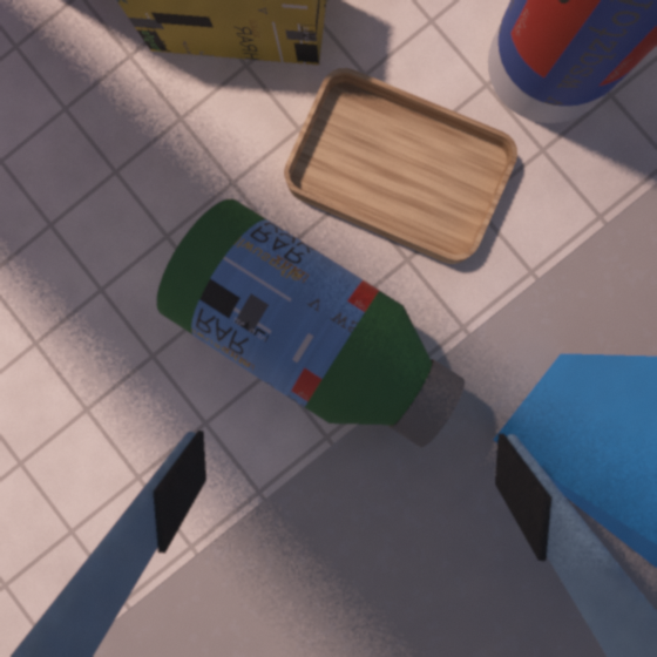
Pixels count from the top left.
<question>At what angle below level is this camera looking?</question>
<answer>roughly 87 degrees</answer>
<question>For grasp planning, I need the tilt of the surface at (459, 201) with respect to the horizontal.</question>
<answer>roughly 0 degrees</answer>
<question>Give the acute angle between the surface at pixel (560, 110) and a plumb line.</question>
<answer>roughly 1 degree</answer>
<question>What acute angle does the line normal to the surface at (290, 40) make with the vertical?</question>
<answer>roughly 90 degrees</answer>
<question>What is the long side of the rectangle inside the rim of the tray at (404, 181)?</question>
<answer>roughly 8.2 cm</answer>
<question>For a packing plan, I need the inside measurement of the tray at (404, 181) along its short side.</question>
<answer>roughly 5.2 cm</answer>
